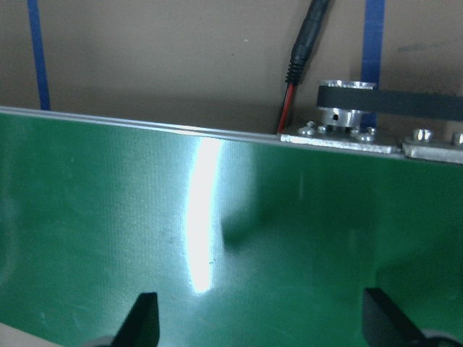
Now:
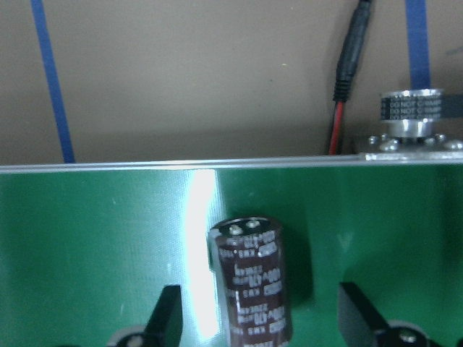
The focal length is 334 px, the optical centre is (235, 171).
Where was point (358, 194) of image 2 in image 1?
[270, 171]
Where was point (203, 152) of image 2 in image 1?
[165, 115]
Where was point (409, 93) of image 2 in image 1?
[341, 83]
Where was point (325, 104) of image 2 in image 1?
[279, 84]
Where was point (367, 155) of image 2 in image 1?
[282, 136]
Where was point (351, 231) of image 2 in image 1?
[261, 204]
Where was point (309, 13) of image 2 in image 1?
out of view
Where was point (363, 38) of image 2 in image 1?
[321, 24]
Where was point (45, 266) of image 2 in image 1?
[2, 199]
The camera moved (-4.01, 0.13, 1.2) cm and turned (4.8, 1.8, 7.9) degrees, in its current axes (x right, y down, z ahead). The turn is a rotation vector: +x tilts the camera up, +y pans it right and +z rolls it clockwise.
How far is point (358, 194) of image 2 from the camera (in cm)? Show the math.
Same point in image 1: (270, 171)
Lens distortion: small
Corrected for the turn = (270, 171) rotated by (-4.8, -1.8, -7.9) degrees = (261, 195)
Disparity in x = 261 − 358 = -97 px
Pixels from centre = 261 − 235 = 26 px
Depth = (focal length × move right − pixels from centre × move ahead) / disparity = (334 × (-4.01) − 26 × 1.2) / (-97) = (-1339.34 − 31.2) / (-97) = -1370.54 / (-97) = 14.1 cm
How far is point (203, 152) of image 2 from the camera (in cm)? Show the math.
Same point in image 1: (165, 115)
Lens distortion: small
Corrected for the turn = (165, 115) rotated by (-4.8, -1.8, -7.9) degrees = (150, 154)
Disparity in x = 150 − 203 = -53 px
Pixels from centre = 150 − 235 = -85 px
Depth = (focal length × move right − pixels from centre × move ahead) / disparity = (334 × (-4.01) − (-85) × 1.2) / (-53) = (-1339.34 − (-102)) / (-53) = -1237.34 / (-53) = 23.3 cm
